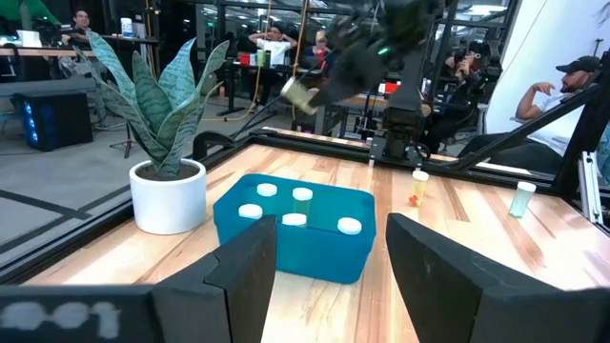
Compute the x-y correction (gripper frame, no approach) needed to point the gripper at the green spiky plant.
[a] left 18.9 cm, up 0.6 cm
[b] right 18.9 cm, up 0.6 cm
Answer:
[a]
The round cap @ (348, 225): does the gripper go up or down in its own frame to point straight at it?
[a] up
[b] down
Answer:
[b]
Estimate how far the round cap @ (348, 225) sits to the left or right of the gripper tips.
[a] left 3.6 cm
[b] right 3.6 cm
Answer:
[b]
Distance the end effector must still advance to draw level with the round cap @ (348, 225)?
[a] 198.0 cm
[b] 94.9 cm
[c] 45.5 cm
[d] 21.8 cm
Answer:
[d]
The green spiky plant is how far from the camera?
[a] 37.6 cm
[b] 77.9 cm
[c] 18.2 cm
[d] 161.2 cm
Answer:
[a]
